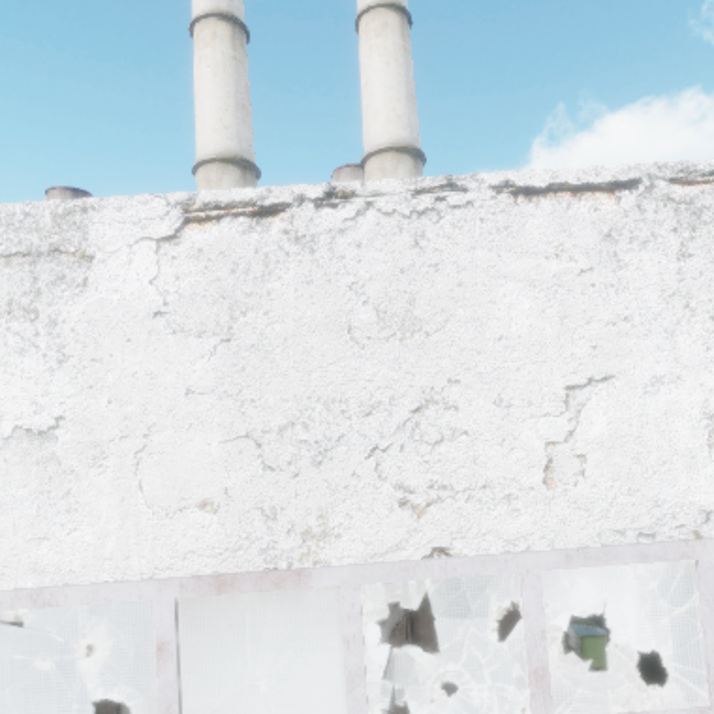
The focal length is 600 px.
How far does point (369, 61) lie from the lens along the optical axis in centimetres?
2617

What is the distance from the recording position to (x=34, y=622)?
35.0ft

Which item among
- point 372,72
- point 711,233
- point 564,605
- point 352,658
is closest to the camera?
point 352,658

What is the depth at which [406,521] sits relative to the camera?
13.7 feet

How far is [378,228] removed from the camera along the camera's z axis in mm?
4570

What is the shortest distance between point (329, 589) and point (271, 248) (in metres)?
19.3

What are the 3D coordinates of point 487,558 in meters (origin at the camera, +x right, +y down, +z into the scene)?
(0.94, 1.46, 4.13)

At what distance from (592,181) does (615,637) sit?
15648 mm

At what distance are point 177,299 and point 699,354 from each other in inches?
152

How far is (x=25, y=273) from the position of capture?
4707 millimetres

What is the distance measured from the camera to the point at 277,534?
4240 millimetres

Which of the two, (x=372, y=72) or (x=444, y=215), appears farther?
(x=372, y=72)

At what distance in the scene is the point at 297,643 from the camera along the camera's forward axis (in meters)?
19.3

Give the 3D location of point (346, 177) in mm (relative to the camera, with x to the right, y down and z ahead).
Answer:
(-895, -21485, 76068)

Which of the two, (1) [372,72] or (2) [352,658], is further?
(1) [372,72]

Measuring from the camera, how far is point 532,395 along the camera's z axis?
14.0 feet

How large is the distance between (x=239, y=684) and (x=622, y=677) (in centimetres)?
1011

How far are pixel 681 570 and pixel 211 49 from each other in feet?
84.2

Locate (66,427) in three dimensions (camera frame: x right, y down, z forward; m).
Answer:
(-2.06, 0.53, 4.49)

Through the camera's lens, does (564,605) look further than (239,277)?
Yes

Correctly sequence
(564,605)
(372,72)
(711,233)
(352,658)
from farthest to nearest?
(372,72)
(564,605)
(711,233)
(352,658)

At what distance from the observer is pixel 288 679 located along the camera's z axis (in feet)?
52.5

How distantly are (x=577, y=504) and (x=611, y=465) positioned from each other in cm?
38
